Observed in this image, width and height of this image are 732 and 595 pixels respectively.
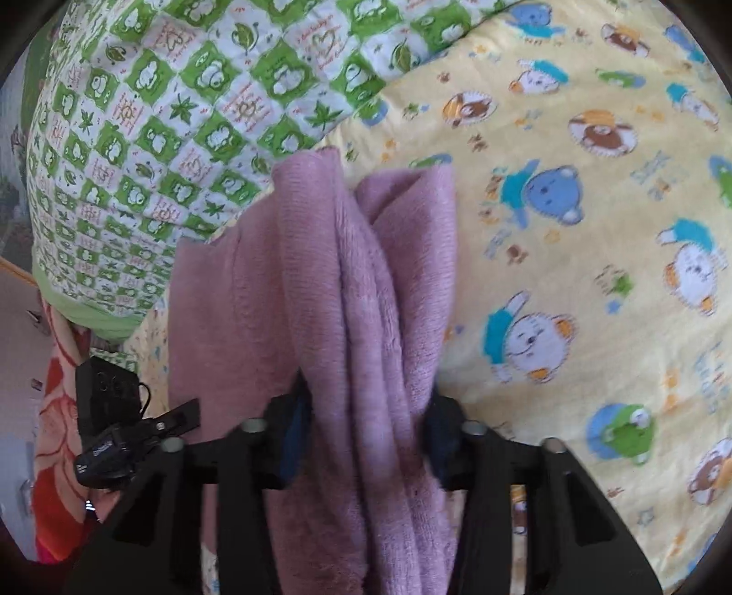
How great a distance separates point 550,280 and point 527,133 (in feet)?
0.233

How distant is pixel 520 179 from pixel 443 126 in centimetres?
6.2

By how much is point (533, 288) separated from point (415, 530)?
3.84 inches

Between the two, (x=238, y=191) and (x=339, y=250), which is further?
(x=238, y=191)

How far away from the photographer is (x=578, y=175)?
78 millimetres

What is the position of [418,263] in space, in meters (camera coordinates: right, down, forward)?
(0.020, -0.013, 0.098)

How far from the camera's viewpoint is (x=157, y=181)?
20.5 centimetres

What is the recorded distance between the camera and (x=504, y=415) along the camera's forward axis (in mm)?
89

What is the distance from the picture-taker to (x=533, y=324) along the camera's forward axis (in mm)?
85

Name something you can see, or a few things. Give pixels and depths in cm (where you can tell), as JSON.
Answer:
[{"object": "orange-red patterned cloth", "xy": [60, 412]}, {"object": "green-and-white checked quilt", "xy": [183, 101], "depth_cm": 14.3}]

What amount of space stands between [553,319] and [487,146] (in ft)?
0.275

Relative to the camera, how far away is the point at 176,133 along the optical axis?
6.57 inches

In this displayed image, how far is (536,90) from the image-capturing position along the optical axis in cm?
9.4

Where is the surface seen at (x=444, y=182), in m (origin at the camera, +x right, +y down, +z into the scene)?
(0.033, -0.049, 0.106)

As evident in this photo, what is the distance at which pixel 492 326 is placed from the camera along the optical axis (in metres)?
0.094

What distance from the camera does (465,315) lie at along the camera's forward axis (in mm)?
102

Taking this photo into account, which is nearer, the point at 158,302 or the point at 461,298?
the point at 461,298
